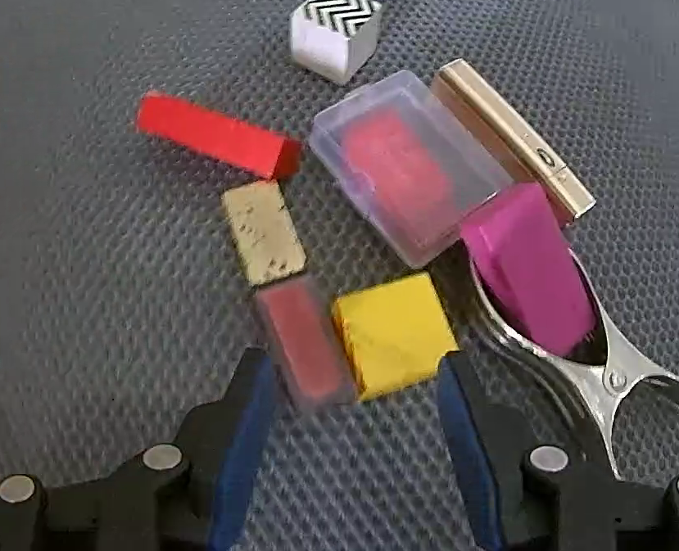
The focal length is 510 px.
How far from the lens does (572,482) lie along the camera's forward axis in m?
0.071

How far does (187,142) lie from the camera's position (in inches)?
7.48

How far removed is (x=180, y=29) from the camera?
218mm

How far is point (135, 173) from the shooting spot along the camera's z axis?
190 millimetres

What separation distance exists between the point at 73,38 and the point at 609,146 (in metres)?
0.279

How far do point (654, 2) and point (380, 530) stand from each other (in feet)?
1.214

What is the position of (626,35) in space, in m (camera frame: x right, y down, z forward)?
(0.180, -0.146, 0.253)

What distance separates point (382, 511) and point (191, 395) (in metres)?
0.075

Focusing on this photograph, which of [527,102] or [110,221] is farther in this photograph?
[527,102]

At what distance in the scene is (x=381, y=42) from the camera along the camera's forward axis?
8.90 inches

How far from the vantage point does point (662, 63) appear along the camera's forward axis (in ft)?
0.816

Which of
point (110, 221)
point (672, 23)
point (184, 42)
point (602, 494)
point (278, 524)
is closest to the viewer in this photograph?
point (602, 494)

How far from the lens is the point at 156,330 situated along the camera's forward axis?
171mm

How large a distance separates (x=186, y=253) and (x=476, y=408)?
12.5 centimetres

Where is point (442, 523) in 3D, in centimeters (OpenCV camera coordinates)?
(3.5, 8.7, 15.8)

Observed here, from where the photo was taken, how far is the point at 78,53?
0.683ft

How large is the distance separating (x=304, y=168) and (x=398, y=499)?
0.429ft

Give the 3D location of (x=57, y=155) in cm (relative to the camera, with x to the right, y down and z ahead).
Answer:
(-12.2, -4.9, 18.9)

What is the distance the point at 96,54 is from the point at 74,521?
0.713 feet

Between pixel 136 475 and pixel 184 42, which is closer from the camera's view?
pixel 136 475

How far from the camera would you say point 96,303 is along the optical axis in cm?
17.1

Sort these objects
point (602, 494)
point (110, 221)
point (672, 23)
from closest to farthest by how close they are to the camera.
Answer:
point (602, 494), point (110, 221), point (672, 23)
